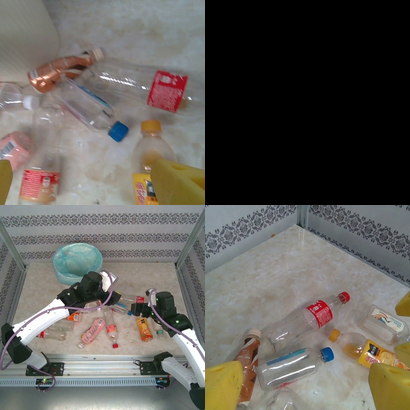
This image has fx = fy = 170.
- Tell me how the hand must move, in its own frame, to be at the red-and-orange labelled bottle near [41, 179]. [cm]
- Left by 6.1 centimetres, then down by 15.0 centimetres, then forward by 11.8 centimetres.
